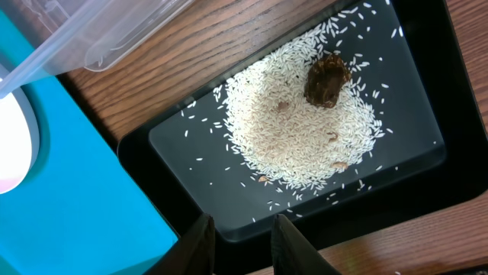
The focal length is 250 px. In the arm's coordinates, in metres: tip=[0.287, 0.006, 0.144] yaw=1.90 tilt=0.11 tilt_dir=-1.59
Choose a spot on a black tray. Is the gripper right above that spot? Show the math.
Black tray: pixel (435, 184)
Going straight down, the gripper lands at: (258, 114)
Error right in the picture ≈ 0.162 m
Error up in the picture ≈ -0.055 m
Picture right, in the arm's axes = (cos(yaw), sin(yaw)) = (cos(1.90), sin(1.90)) = (-0.323, 0.946)
Picture up, in the arm's axes = (-sin(yaw), cos(yaw)) = (-0.946, -0.323)
Move = error right × picture right + error up × picture up = 0.162 × (-0.323, 0.946) + (-0.055) × (-0.946, -0.323) = (0.000, 0.171) m
Target = tip + move = (0.287, 0.006) + (0.000, 0.171) = (0.287, 0.177) m
Length of the move = √(0.000² + 0.171²) = 0.171 m
Lined up (within 0.02 m)? 0.171 ≥ 0.02, so no
